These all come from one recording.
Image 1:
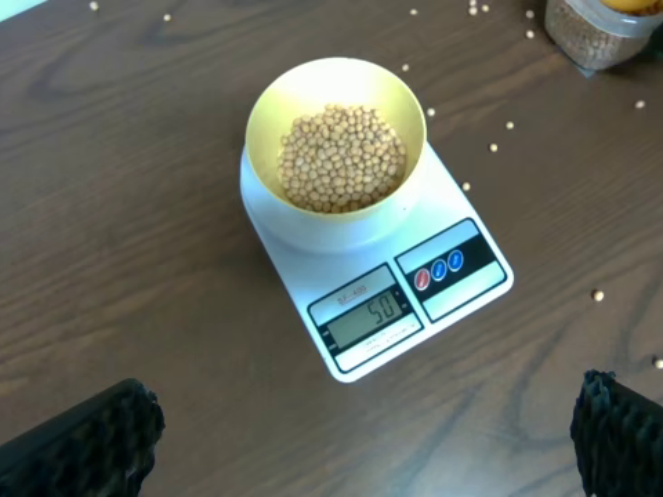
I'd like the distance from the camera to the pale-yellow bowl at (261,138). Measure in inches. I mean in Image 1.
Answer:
The pale-yellow bowl at (261,138) sits about 12.5 inches away.
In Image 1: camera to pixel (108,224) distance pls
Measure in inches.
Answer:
Its depth is about 15.3 inches.
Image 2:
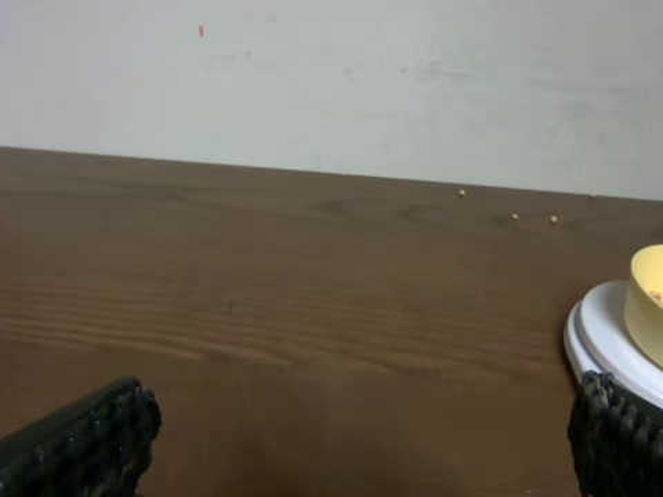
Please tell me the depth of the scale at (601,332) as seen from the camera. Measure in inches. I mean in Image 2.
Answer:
About 11.8 inches.
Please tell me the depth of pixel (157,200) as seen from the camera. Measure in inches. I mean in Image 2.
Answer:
Close to 20.7 inches.
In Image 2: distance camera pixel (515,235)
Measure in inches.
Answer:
Roughly 19.3 inches from the viewpoint.
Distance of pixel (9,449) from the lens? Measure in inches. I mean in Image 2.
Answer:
Close to 2.6 inches.
